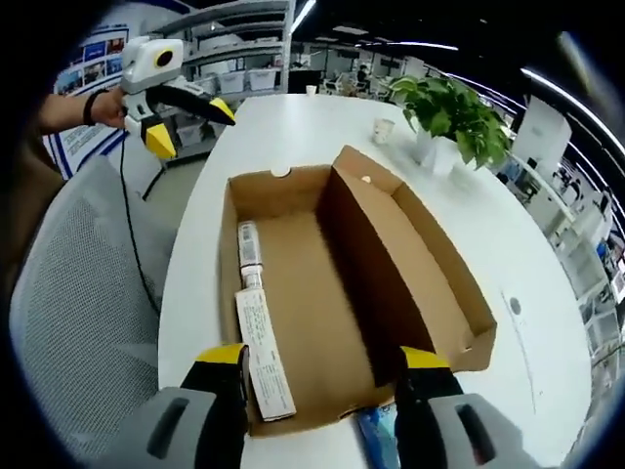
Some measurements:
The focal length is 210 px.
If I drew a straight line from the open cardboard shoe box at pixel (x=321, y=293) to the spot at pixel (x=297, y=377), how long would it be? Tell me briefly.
Close to 11 cm.
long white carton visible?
Yep.
